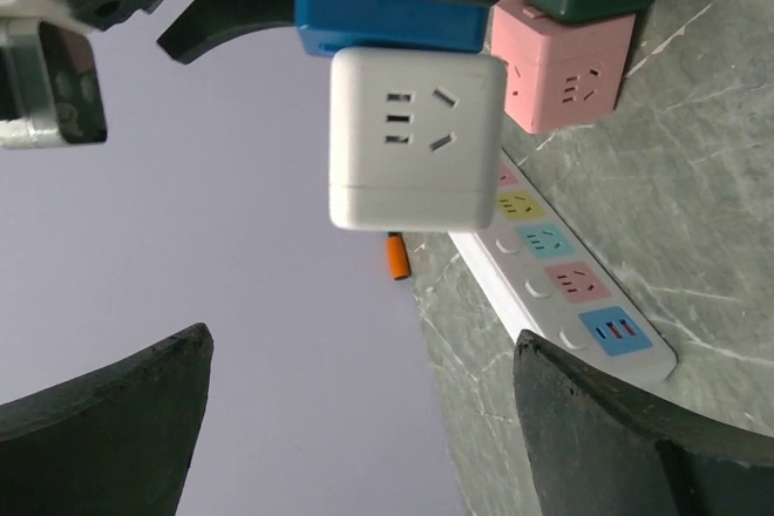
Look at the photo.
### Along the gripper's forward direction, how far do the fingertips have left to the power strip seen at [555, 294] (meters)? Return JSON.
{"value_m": 0.117}

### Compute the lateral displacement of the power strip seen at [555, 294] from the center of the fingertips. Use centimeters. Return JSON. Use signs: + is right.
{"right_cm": 11.5}

